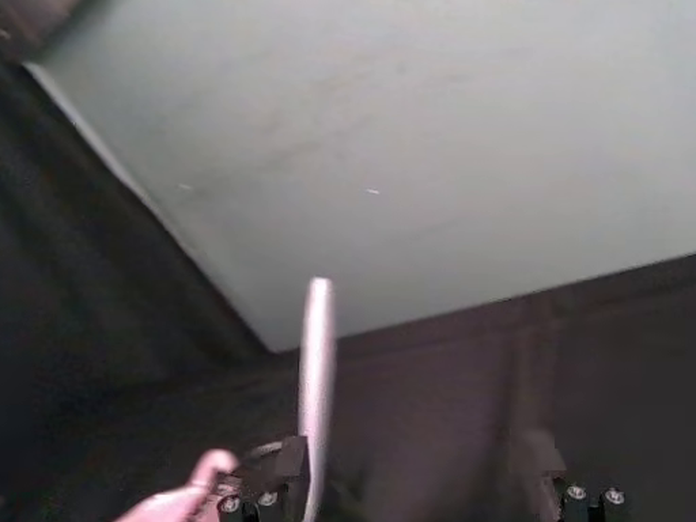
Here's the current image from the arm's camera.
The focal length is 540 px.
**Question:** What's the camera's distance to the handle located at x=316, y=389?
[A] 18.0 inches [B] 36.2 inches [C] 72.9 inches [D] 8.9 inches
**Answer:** [D]

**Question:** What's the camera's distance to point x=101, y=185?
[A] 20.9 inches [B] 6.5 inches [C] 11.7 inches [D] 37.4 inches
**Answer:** [D]

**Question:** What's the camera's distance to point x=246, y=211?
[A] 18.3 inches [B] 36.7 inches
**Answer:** [B]

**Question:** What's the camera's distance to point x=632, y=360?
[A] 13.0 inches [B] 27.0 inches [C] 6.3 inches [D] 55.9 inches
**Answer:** [A]

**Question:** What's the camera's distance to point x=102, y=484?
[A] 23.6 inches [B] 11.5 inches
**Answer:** [A]

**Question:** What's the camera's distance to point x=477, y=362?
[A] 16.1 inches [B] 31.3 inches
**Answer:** [A]

